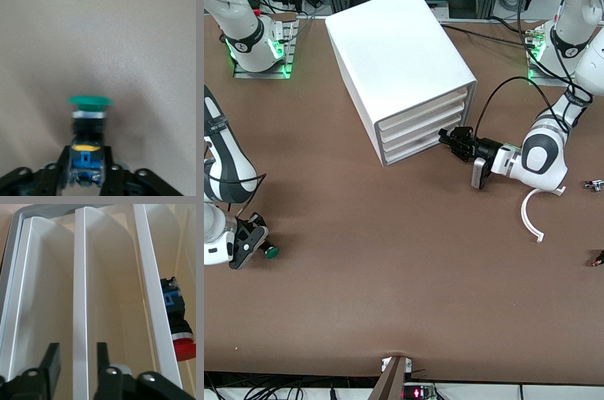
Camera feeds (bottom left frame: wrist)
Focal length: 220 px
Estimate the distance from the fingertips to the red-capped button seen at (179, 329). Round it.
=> The red-capped button seen at (179, 329) is 4 inches away.
